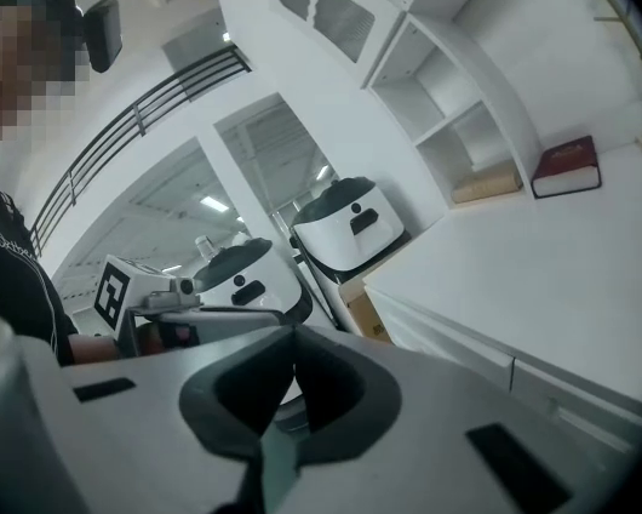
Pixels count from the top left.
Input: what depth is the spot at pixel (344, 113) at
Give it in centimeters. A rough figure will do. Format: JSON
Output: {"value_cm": 99}
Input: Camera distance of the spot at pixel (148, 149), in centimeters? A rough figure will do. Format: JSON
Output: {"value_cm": 123}
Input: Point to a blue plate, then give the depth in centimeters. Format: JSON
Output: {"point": null, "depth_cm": null}
